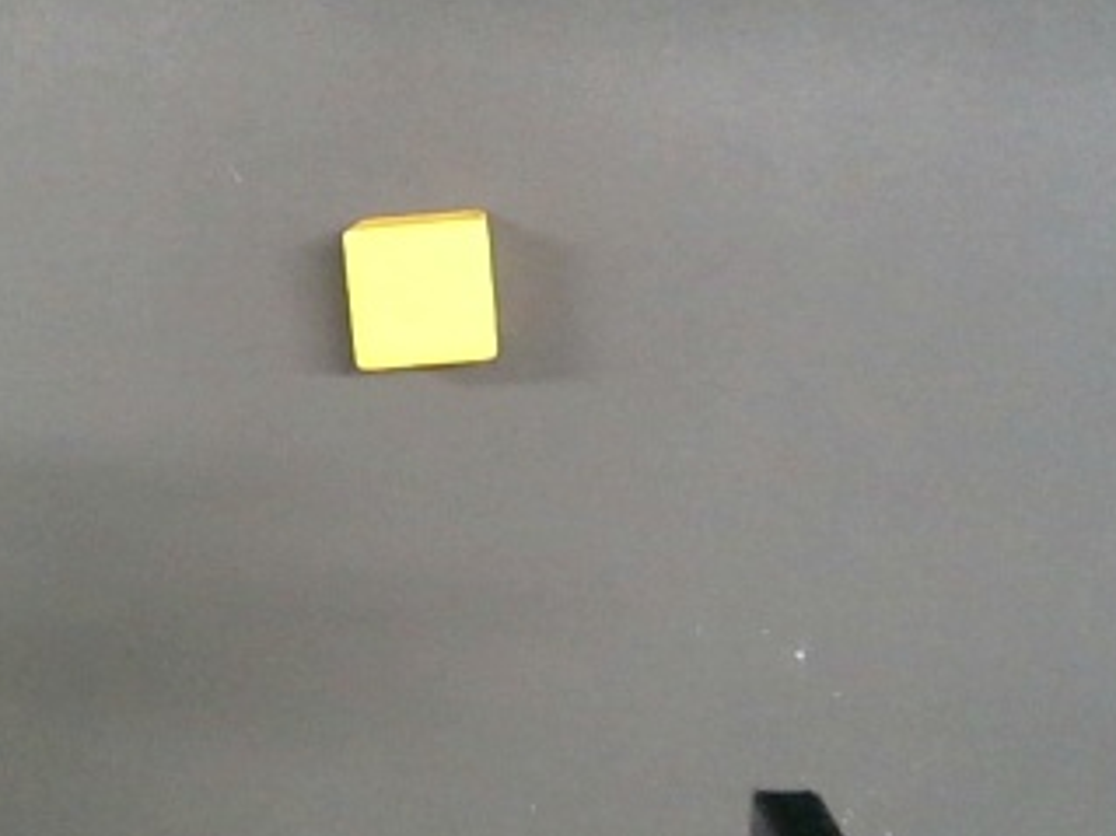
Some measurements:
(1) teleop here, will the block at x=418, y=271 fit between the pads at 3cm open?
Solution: no
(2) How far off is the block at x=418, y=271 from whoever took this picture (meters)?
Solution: 0.469m
